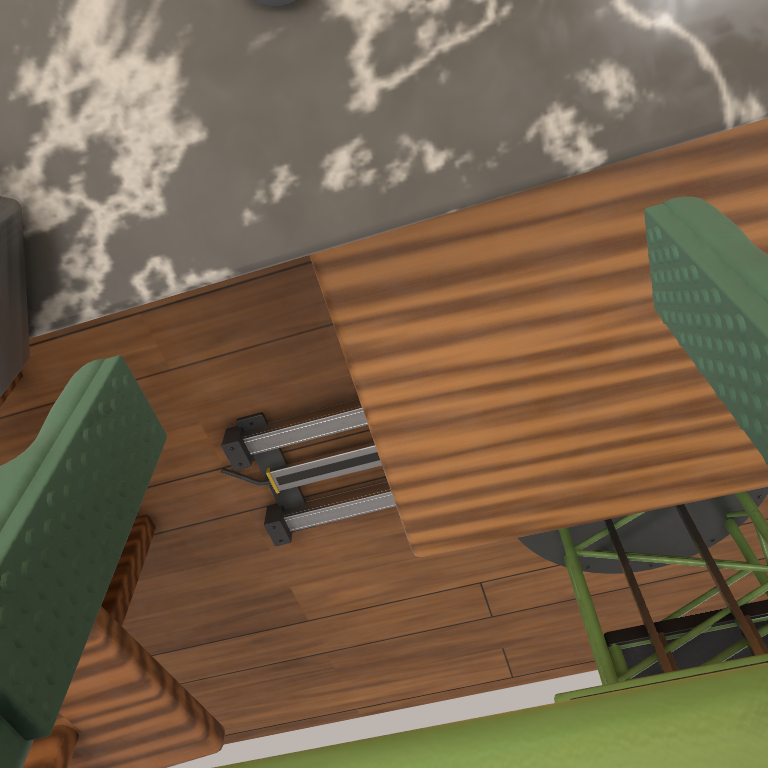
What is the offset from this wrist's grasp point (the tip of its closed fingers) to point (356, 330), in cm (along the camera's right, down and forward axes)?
(-3.1, -5.0, 67.6)

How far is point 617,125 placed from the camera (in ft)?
1.549

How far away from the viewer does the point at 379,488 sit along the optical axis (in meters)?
1.576

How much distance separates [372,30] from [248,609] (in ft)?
5.268

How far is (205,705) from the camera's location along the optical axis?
6.615ft

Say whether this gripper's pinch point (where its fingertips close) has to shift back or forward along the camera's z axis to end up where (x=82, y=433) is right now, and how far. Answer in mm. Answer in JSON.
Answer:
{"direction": "back", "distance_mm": 19}

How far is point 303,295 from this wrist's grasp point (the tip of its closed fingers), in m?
1.220

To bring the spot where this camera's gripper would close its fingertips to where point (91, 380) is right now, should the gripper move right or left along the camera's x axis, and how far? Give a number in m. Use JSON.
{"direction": "left", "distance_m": 0.057}

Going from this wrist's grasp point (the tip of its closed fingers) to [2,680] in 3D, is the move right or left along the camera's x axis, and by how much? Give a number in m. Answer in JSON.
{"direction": "left", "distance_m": 0.050}

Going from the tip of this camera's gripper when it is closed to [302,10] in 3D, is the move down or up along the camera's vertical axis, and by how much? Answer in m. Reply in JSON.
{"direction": "up", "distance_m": 0.212}

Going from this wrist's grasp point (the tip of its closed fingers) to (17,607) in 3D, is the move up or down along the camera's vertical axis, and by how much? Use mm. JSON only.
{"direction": "down", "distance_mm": 41}

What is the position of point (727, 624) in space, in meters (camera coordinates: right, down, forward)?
(0.485, 0.340, 1.029)

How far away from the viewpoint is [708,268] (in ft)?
0.357

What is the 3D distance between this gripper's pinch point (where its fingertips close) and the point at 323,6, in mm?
359

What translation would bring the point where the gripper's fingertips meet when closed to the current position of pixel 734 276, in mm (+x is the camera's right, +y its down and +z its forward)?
(50, -5, -41)

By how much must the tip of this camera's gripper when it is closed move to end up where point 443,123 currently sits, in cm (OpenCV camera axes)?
(3.8, -15.8, 32.4)

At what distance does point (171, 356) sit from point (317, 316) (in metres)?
0.299

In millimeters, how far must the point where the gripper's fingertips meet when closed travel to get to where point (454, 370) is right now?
712

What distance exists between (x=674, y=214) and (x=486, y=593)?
5.786ft

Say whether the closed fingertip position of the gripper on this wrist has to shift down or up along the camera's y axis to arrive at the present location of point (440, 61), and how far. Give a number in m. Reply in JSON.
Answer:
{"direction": "up", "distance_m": 0.189}
